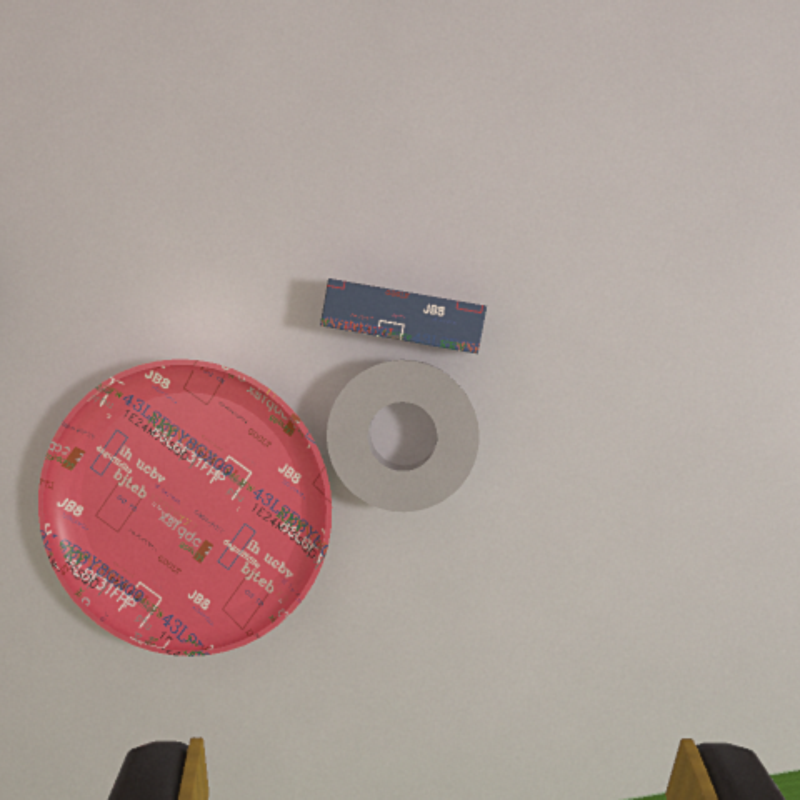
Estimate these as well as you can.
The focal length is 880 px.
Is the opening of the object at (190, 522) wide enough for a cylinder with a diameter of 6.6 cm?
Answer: yes
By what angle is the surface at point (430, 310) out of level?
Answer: 0°
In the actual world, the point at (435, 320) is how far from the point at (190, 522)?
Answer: 15.5 cm
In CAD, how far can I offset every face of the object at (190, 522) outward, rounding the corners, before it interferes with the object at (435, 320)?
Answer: 3.8 cm
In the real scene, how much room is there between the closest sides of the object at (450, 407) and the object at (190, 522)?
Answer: 0.4 cm
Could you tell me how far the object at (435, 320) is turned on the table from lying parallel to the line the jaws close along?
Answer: 10°
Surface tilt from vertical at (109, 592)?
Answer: 63°
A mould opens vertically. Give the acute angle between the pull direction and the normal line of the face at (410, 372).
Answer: 1°
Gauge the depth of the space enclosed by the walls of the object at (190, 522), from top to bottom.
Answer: 1.2 cm
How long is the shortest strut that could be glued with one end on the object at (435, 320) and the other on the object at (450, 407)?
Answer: 0.8 cm
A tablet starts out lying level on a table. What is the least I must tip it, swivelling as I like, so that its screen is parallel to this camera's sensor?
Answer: 4°
